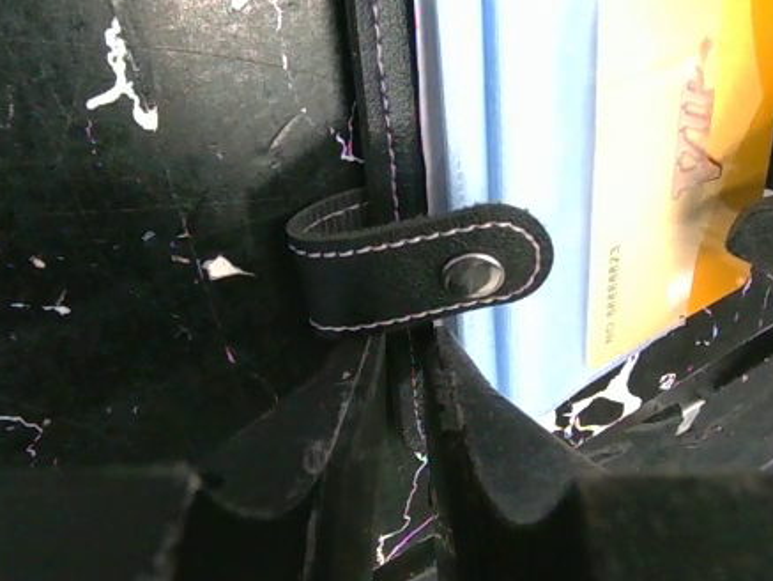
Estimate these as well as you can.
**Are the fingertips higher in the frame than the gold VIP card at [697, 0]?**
no

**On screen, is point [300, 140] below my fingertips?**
no

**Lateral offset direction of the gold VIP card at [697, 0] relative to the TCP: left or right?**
right

